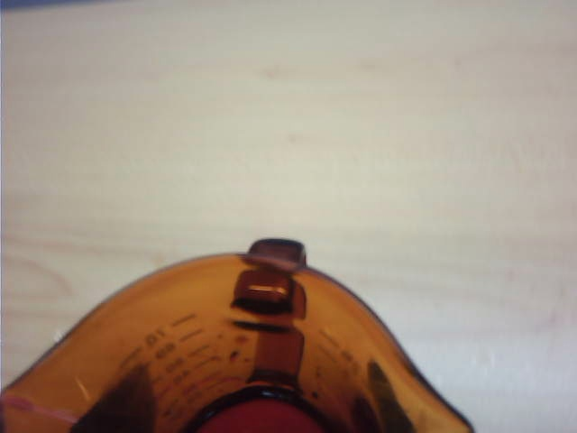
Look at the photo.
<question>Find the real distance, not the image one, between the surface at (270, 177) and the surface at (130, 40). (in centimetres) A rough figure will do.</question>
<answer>26 cm</answer>
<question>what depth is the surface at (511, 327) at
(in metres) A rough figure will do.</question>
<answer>0.14 m</answer>
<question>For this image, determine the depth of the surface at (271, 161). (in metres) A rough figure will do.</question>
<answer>0.23 m</answer>
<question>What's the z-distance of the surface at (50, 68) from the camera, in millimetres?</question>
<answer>361 mm</answer>
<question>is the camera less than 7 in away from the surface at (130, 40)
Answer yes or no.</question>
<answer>no</answer>
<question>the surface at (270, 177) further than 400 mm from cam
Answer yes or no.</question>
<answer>no</answer>
